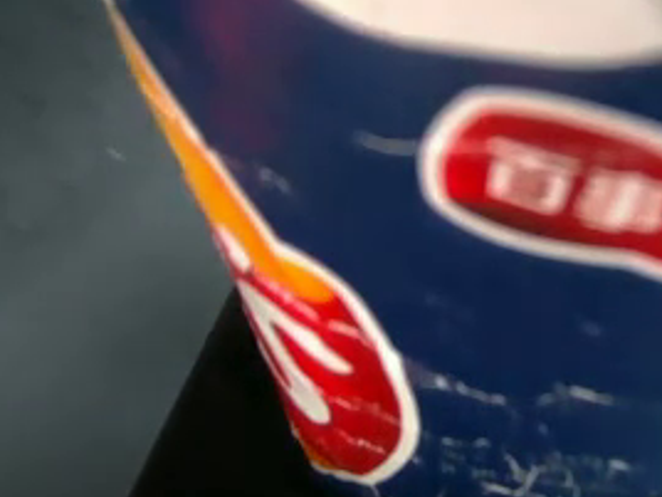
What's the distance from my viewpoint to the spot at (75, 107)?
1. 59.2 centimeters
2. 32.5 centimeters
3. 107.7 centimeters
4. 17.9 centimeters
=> 2
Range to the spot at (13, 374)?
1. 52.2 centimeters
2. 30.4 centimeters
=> 2
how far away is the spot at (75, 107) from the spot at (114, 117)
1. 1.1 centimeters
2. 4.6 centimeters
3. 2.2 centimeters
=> 3
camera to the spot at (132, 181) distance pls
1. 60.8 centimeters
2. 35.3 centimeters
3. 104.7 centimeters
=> 2
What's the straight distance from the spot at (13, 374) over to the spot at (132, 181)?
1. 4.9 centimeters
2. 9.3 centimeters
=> 2
